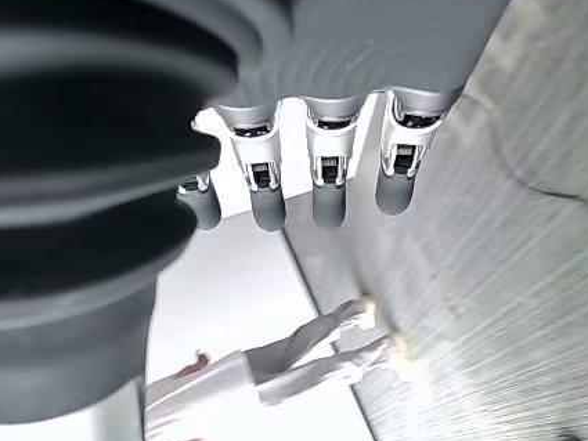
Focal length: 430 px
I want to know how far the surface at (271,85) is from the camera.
9.6 cm

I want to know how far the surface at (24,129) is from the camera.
4.6 cm

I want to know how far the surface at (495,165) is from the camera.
97.7 cm

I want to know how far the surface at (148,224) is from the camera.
6.2 cm

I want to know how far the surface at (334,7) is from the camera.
8.1 cm

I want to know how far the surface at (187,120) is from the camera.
6.5 cm

